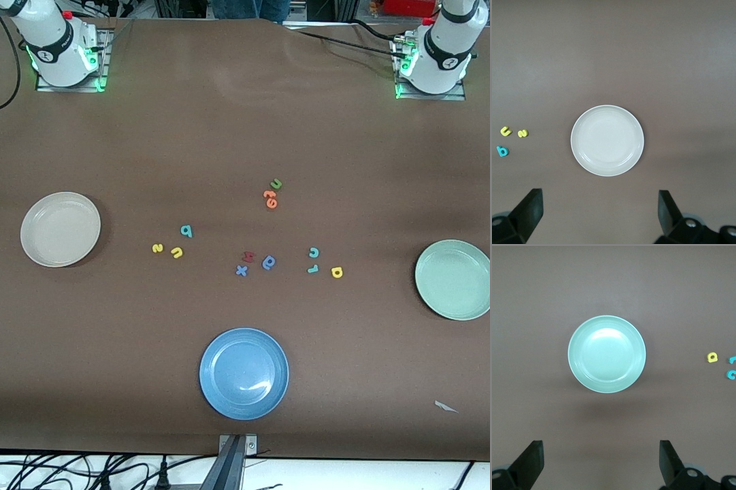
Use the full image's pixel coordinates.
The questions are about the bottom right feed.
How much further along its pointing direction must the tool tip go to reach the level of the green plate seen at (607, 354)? 363 millimeters
